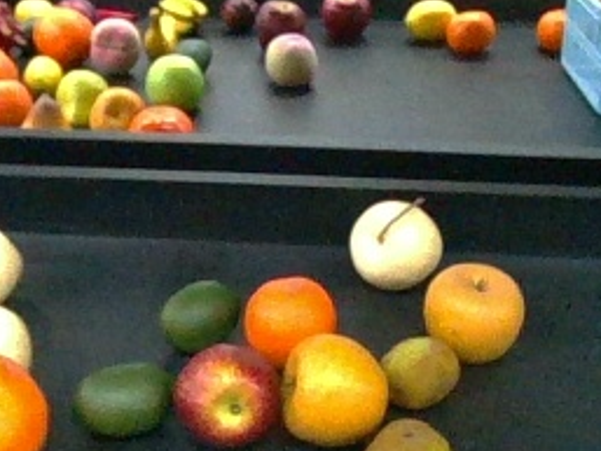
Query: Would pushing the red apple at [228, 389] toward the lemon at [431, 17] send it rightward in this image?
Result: Yes
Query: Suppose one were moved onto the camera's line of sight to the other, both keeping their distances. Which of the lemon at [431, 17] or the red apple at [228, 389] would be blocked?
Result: The lemon
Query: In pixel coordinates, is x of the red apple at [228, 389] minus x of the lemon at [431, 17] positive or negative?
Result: Negative
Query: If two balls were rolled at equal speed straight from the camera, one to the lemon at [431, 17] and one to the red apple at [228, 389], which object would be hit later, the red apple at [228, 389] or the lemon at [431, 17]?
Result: The lemon
